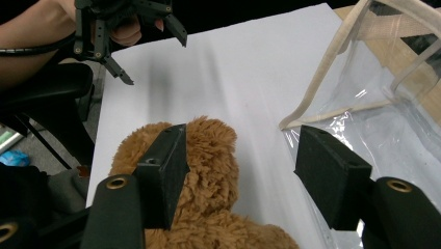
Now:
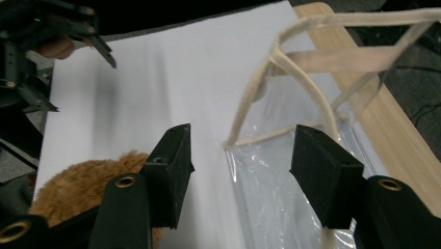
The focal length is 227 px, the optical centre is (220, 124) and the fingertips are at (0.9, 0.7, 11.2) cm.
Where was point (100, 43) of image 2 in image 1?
[173, 19]
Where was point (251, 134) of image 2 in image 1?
[315, 113]
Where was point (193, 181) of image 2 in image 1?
[253, 161]
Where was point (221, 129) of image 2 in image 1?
[275, 112]
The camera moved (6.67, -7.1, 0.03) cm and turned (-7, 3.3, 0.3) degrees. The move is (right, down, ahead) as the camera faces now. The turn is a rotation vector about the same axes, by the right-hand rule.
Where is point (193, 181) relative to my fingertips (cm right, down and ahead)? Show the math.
In image 1: (253, 161)
Lens distortion: small
Without the rotation = (253, 161) rotated by (7, -3.3, -0.3) degrees = (240, 133)
Disparity in y = 133 - 181 = -48 px
Pixels from centre = 133 - 124 = 9 px
Depth = (focal length · move down - pixels from centre · move ahead) / disparity = (227 · (-7.1) - 9 · 0.03) / (-48) = (-1611.7 - 0.27) / (-48) = -1611.97 / (-48) = 33.6 cm
Right of the camera = (x - centre x) · depth / focal length = (193 - 220) · 33.6 / 227 = -4.0 cm
Down from the camera = (y - centre y) · depth / focal length = (181 - 124) · 33.6 / 227 = 8.4 cm
Offset = (right, down, depth) - fingertips = (-4.0, 8.4, 33.6) - (0.9, 0.7, 11.2) = (-4.9, 7.7, 22.4) cm
Between the fingers? no
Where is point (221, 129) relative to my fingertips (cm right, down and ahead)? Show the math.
In image 1: (275, 112)
Lens distortion: small
Without the rotation = (275, 112) rotated by (7, -3.3, -0.3) degrees = (262, 84)
Disparity in y = 84 - 129 = -45 px
Pixels from centre = 84 - 124 = -40 px
Depth = (focal length · move down - pixels from centre · move ahead) / disparity = (227 · (-7.1) - (-40) · 0.03) / (-45) = (-1611.7 - (-1.2)) / (-45) = -1610.5 / (-45) = 35.8 cm
Right of the camera = (x - centre x) · depth / focal length = (221 - 220) · 35.8 / 227 = 0.2 cm
Down from the camera = (y - centre y) · depth / focal length = (129 - 124) · 35.8 / 227 = 0.8 cm
Offset = (right, down, depth) - fingertips = (0.2, 0.8, 35.8) - (0.9, 0.7, 11.2) = (-0.7, 0.1, 24.6) cm
Between the fingers? no
